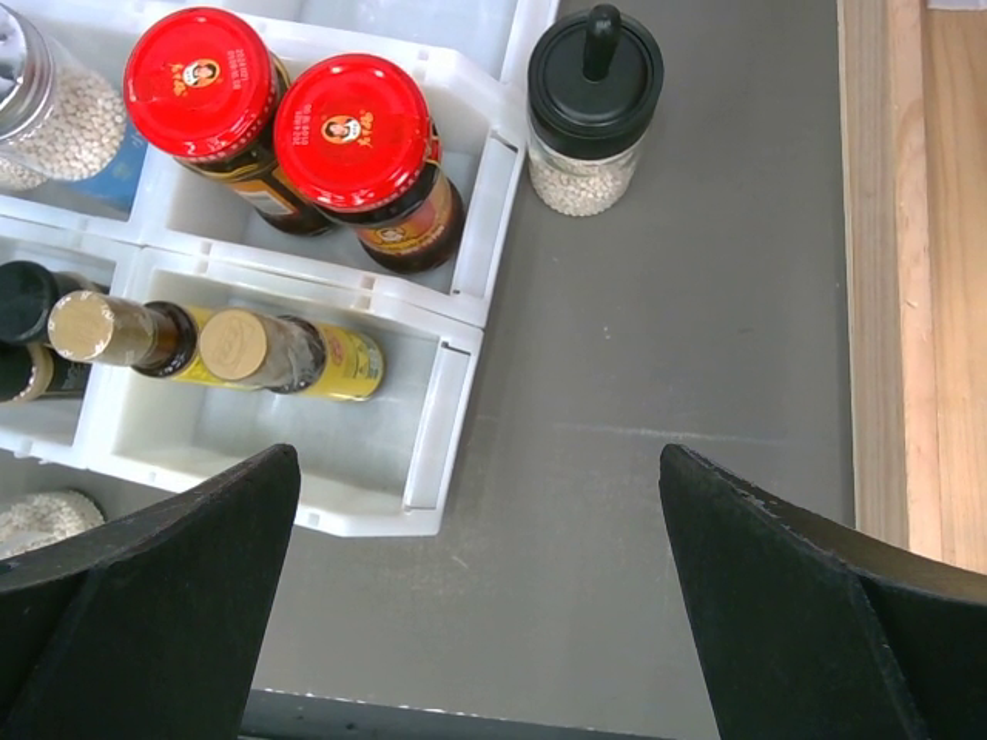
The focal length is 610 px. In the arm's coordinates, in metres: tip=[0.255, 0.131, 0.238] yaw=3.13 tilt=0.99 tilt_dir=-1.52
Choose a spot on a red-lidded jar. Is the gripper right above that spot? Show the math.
Red-lidded jar: at (358, 145)
Where the gripper would land: (515, 449)
Error right in the image ≈ -0.058 m
Error up in the image ≈ 0.124 m
Image right, in the arm's axes = (cos(yaw), sin(yaw)) = (cos(3.13), sin(3.13)) = (-1.000, 0.012)
Image up, in the arm's axes = (-sin(yaw), cos(yaw)) = (-0.012, -1.000)
Move = error right · image right + error up · image up = -0.058 · (-1.000, 0.012) + 0.124 · (-0.012, -1.000) = (0.057, -0.125) m
New position = tip + move = (0.255, 0.131) + (0.057, -0.125) = (0.312, 0.006) m
Length of the move = √(0.057² + (-0.125)²) = 0.137 m
Lined up (within 0.02 m)? 0.137 ≥ 0.02, so no
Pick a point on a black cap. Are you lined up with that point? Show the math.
Black cap: at (594, 68)
Where the gripper would land: (515, 449)
Error right in the image ≈ 0.039 m
Error up in the image ≈ 0.164 m
Image right, in the arm's axes = (cos(yaw), sin(yaw)) = (cos(3.13), sin(3.13)) = (-1.000, 0.012)
Image up, in the arm's axes = (-sin(yaw), cos(yaw)) = (-0.012, -1.000)
Move = error right · image right + error up · image up = 0.039 · (-1.000, 0.012) + 0.164 · (-0.012, -1.000) = (-0.041, -0.164) m
New position = tip + move = (0.255, 0.131) + (-0.041, -0.164) = (0.214, -0.033) m
Length of the move = √((-0.041)² + (-0.164)²) = 0.169 m
Lined up (within 0.02 m)? 0.169 ≥ 0.02, so no
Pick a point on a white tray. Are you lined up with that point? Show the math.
White tray: at (378, 458)
Where the gripper would land: (515, 449)
Error right in the image ≈ -0.086 m
Error up in the image ≈ -0.006 m
Image right, in the arm's axes = (cos(yaw), sin(yaw)) = (cos(3.13), sin(3.13)) = (-1.000, 0.012)
Image up, in the arm's axes = (-sin(yaw), cos(yaw)) = (-0.012, -1.000)
Move = error right · image right + error up · image up = -0.086 · (-1.000, 0.012) + (-0.006) · (-0.012, -1.000) = (0.086, 0.005) m
New position = tip + move = (0.255, 0.131) + (0.086, 0.005) = (0.341, 0.136) m
Length of the move = √(0.086² + 0.005²) = 0.086 m
Lined up (within 0.02 m)? 0.086 ≥ 0.02, so no
